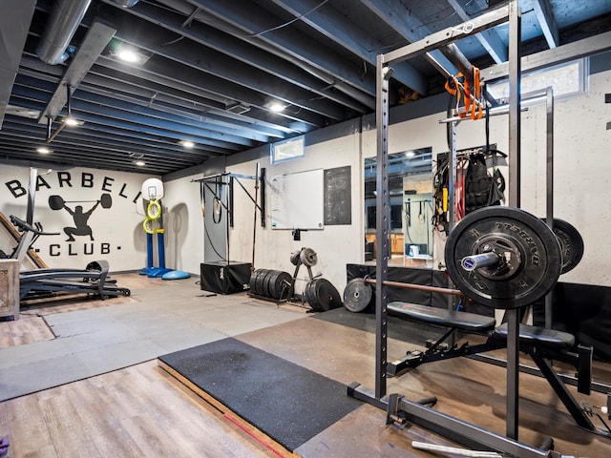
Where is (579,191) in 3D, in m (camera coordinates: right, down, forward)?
(2.58, -0.35, 3.05)

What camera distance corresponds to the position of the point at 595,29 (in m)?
3.03

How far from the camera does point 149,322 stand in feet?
14.1

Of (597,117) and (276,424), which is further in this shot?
(597,117)

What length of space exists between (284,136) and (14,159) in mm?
5980

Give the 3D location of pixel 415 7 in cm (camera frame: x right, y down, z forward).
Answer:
(97, -195, 285)

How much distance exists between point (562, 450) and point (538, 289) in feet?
3.35

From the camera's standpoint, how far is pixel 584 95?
9.95ft

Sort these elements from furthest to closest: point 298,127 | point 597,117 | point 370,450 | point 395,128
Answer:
1. point 298,127
2. point 395,128
3. point 597,117
4. point 370,450

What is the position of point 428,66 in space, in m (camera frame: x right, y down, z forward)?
(1.46, -1.94, 3.86)

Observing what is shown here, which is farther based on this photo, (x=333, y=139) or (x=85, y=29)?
(x=333, y=139)

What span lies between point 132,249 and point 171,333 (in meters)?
6.35

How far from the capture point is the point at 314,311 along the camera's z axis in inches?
187

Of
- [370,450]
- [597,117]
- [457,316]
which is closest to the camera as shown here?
[370,450]

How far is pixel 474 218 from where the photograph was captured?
1.58m

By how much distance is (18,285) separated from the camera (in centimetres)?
449

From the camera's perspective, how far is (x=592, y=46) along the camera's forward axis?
2.22 meters

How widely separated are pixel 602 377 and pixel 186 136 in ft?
20.6

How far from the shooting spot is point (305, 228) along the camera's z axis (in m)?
5.59

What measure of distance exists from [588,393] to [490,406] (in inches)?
21.6

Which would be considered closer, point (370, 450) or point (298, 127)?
point (370, 450)

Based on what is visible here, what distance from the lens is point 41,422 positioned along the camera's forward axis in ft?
6.75

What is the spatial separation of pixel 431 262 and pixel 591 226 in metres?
1.66
